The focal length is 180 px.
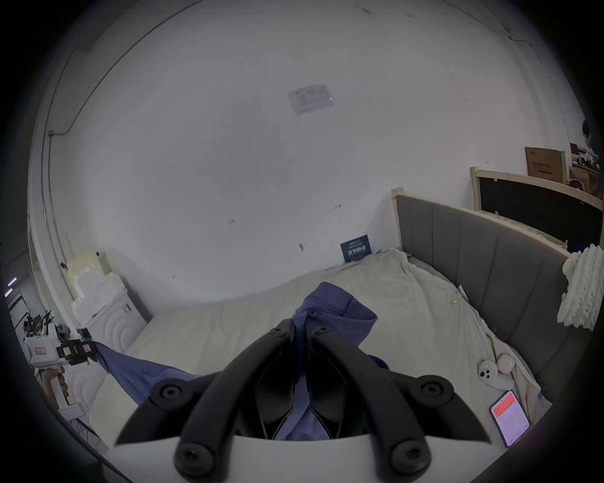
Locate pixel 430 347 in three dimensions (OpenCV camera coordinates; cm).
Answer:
(37.5, 31.0, 37.1)

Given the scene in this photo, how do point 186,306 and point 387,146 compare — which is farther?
point 186,306

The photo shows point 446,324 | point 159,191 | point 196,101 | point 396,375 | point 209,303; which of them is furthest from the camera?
point 209,303

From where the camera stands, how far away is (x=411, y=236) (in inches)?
31.32

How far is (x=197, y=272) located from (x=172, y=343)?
515 millimetres

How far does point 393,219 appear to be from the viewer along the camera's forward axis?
1.02 metres

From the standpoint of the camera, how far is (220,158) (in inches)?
34.46

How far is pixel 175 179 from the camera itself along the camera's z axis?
0.89m

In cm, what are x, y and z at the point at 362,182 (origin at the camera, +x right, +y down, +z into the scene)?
(34.2, -34.1, 94.8)

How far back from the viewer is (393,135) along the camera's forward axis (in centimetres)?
85.5

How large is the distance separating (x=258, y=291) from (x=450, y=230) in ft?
3.65

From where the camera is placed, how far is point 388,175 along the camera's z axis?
3.069 feet

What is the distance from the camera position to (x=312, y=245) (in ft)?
3.47

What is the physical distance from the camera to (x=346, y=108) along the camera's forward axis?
2.650 feet

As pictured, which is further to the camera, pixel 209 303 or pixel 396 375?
pixel 209 303

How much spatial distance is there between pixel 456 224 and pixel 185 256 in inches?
57.26

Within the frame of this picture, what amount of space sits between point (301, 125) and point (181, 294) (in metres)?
1.44

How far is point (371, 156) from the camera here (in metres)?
0.90

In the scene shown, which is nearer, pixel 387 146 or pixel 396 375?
pixel 396 375

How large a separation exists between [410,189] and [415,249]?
428 millimetres

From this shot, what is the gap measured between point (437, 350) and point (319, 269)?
0.81m

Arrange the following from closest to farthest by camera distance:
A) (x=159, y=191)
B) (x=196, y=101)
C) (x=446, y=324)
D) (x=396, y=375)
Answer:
(x=396, y=375), (x=446, y=324), (x=196, y=101), (x=159, y=191)

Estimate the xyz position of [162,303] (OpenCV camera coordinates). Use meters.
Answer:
(-1.223, 0.537, 1.187)
